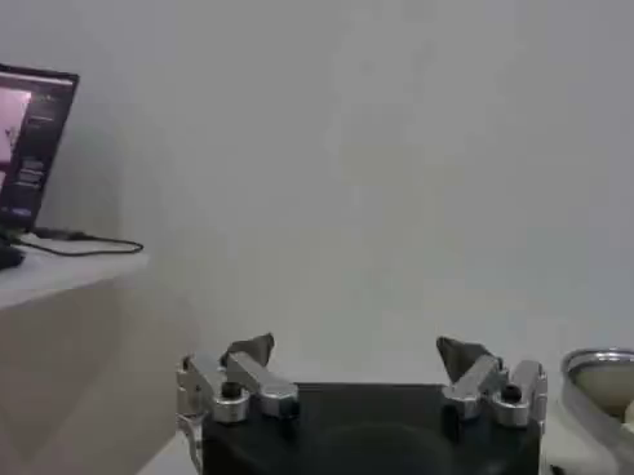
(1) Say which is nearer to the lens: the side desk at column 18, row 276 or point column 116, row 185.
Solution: The side desk at column 18, row 276
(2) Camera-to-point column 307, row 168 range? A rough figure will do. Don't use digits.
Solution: Twenty-seven inches
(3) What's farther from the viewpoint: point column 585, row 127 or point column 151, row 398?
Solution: Point column 151, row 398
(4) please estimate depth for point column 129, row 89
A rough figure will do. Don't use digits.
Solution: Thirty inches
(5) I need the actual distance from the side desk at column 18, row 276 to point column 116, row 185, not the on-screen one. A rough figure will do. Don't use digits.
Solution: Thirteen inches
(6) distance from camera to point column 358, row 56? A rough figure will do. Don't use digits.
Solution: Twenty-five inches
